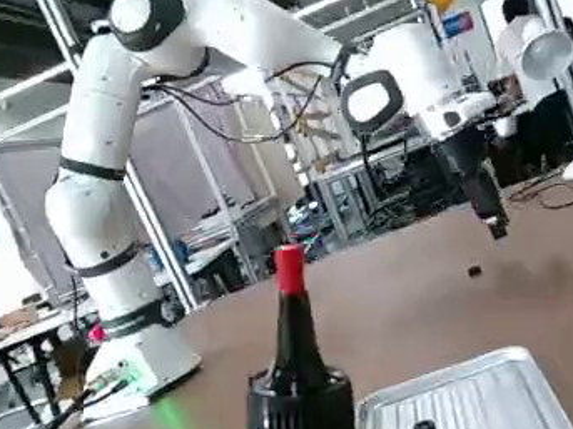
(1) Relative to the camera, is point [89, 146] farther off than point [545, 54]?
Solution: nope
(2) Estimate the true distance between point [545, 54] and point [348, 383]. (Unit: mm)
Solution: 1366 mm
(3) Which of point [119, 299] and point [348, 383] is the camera farther from?
Solution: point [119, 299]
